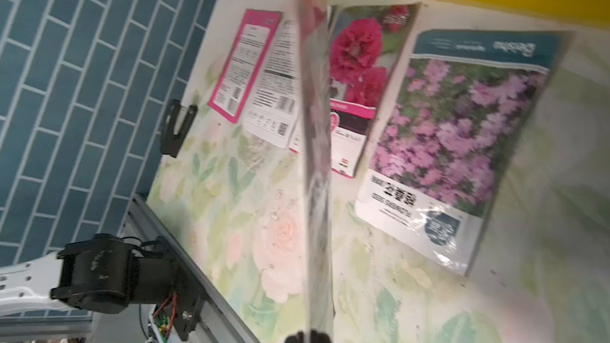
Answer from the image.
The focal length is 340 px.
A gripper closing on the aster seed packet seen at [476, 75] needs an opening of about 10 centimetres.
